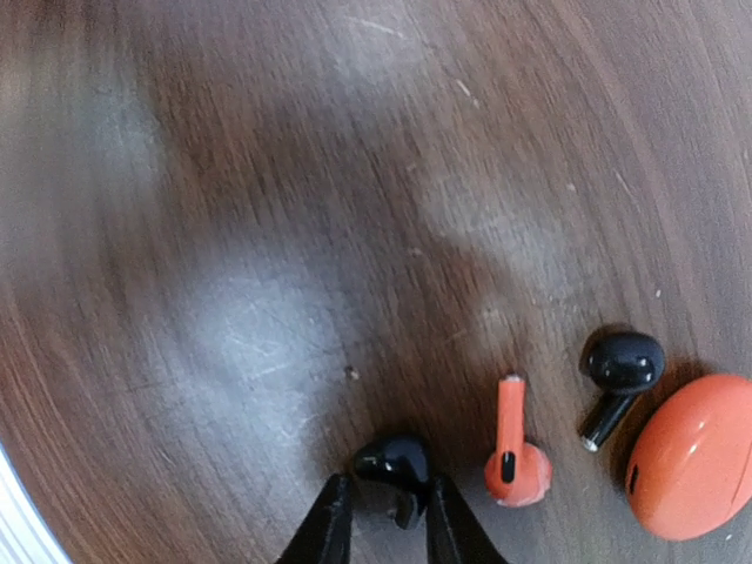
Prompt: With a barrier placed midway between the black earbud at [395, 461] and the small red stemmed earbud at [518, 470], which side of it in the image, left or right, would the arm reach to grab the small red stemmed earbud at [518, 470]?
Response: right

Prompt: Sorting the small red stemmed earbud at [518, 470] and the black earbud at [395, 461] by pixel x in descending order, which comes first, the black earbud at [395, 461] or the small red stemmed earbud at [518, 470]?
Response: the small red stemmed earbud

